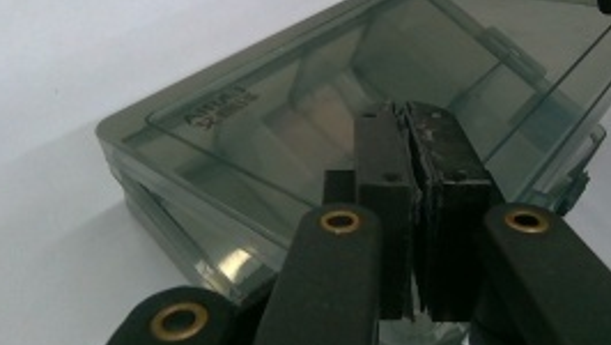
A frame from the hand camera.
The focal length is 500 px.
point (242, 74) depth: 22.2 centimetres.
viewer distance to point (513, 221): 7.2 centimetres.
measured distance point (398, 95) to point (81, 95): 14.7 centimetres.
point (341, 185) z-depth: 9.3 centimetres.
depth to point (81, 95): 23.7 centimetres.
